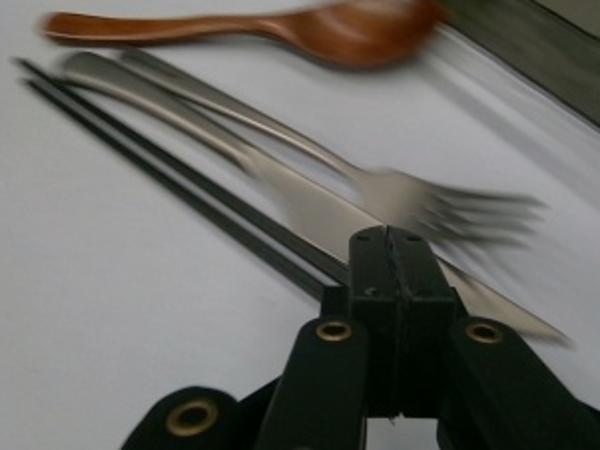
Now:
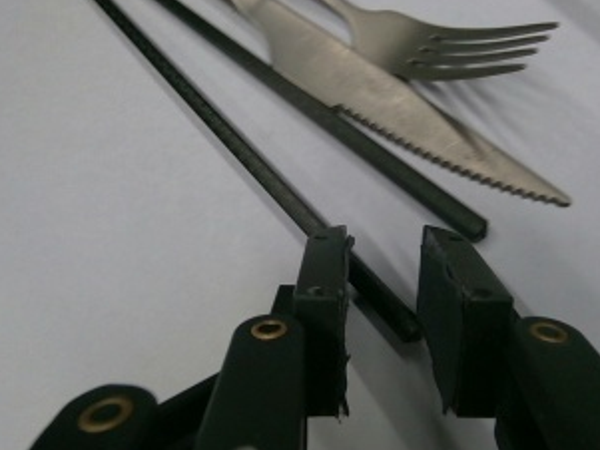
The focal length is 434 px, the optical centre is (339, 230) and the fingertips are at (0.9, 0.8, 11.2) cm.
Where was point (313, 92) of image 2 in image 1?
[332, 253]
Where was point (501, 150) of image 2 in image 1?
[502, 294]
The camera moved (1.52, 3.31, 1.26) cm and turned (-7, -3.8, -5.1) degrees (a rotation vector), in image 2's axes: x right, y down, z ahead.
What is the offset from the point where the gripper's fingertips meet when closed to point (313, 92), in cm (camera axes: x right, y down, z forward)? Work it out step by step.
Same point in image 1: (332, 253)
Lens distortion: small
With the camera's turn undone = (332, 253) rotated by (7, 3.8, 5.1) degrees = (361, 201)
Shift in y = 201 - 92 = 109 px
Pixels from centre = 201 - 230 = -29 px
Depth = (focal length * move down - pixels from centre * move ahead) / shift = (434 * 3.31 - (-29) * 1.26) / 109 = (1436.54 - (-36.54)) / 109 = 1473.08 / 109 = 13.5 cm
Right of the camera = (x - centre x) * depth / focal length = (313 - 339) * 13.5 / 434 = -0.8 cm
Down from the camera = (y - centre y) * depth / focal length = (92 - 230) * 13.5 / 434 = -4.3 cm
Offset = (right, down, depth) - fingertips = (-0.8, -4.3, 13.5) - (0.9, 0.8, 11.2) = (-1.7, -5.1, 2.3) cm
Between the fingers? no
